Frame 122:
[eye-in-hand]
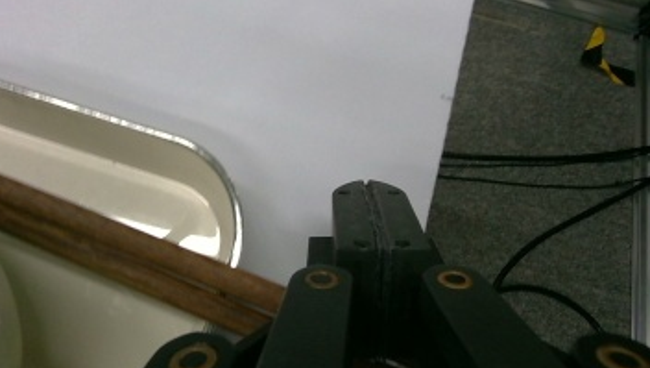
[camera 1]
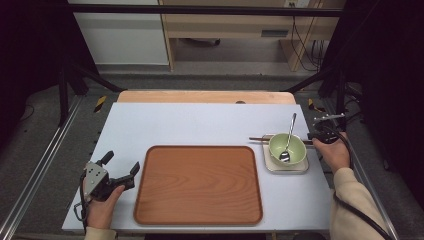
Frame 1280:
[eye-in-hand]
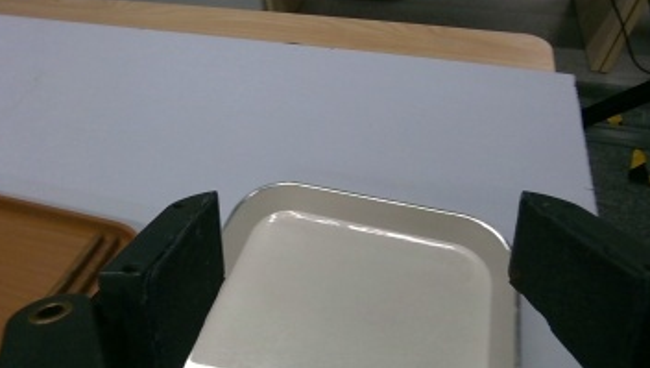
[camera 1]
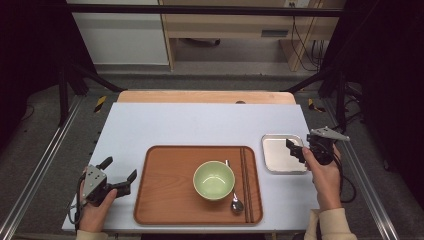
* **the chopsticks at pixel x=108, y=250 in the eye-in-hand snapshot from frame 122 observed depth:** 3.6 in
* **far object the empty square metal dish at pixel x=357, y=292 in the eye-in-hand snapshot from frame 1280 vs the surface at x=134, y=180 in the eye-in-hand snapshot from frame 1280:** the surface at x=134, y=180 in the eye-in-hand snapshot from frame 1280
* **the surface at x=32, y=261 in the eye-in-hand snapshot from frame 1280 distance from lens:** 8.9 in
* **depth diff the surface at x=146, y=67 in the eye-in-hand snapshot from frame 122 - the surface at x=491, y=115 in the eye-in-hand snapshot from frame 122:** -28.7 in
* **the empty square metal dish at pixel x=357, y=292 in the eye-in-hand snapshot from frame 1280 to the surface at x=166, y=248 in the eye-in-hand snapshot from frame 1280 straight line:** 5.8 in
